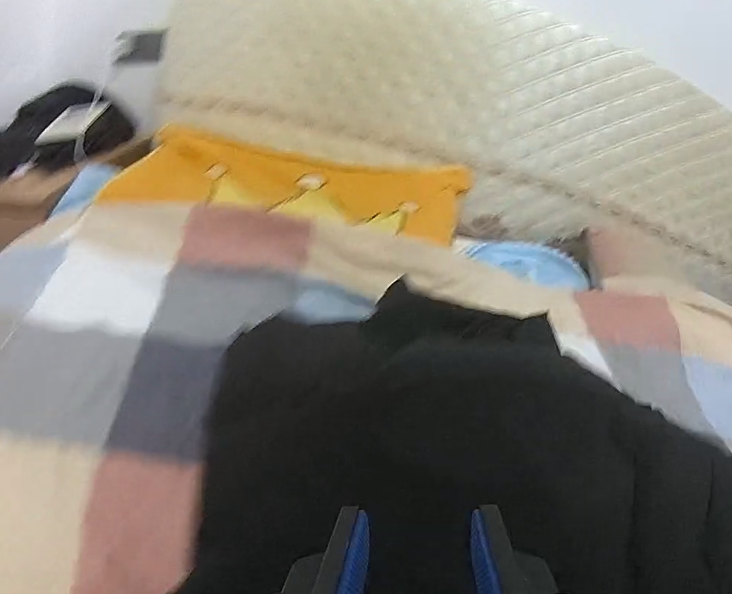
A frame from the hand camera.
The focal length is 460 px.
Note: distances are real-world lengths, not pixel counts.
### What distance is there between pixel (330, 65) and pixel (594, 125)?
0.542 m.

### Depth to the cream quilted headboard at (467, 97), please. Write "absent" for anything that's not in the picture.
0.846 m.

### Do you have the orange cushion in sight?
Yes.

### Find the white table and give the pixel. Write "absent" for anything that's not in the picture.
absent

